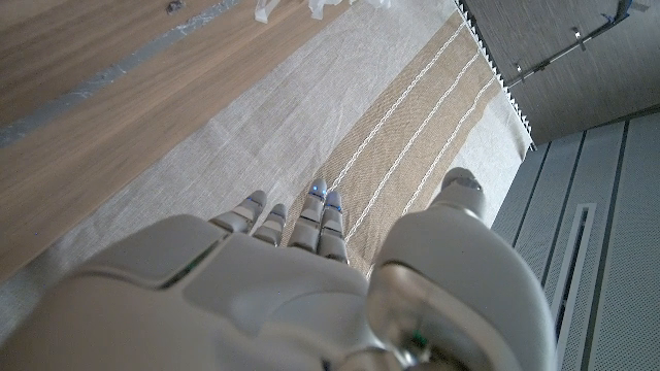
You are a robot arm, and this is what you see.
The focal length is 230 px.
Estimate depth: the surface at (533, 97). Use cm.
169
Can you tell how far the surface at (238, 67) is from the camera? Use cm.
39
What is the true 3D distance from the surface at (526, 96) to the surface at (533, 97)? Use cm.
5
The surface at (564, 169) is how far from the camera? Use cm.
161
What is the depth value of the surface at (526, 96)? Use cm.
170
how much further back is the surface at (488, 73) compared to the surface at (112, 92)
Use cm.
69
